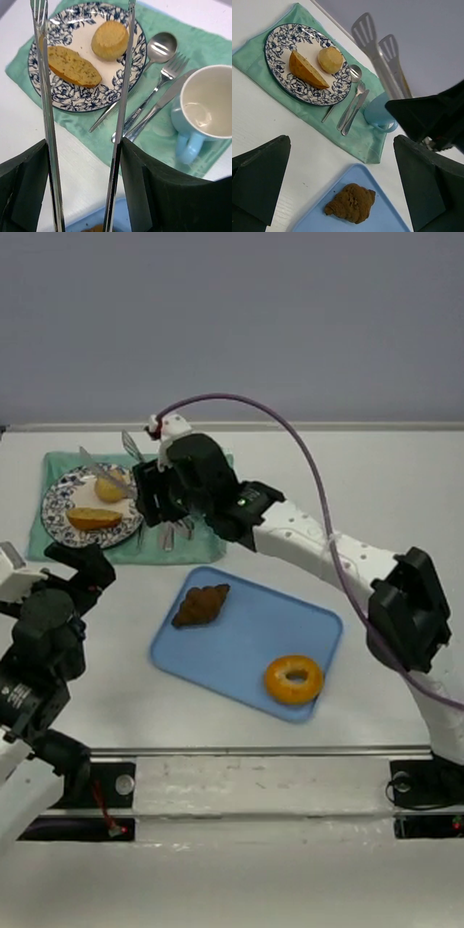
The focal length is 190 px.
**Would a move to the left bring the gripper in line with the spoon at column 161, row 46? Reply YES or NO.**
NO

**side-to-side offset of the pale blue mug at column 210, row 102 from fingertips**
right by 0.176 m

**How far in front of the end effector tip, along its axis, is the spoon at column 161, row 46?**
around 0.214 m

